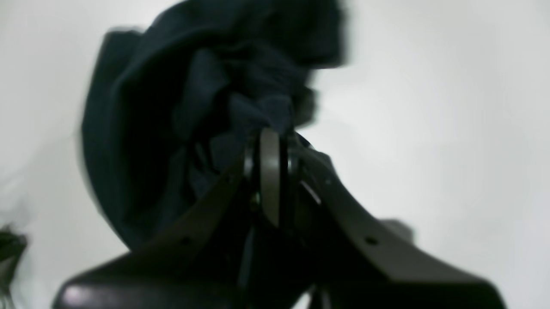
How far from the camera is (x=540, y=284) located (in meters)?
0.201

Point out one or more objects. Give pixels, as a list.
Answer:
- t-shirt [172,128]
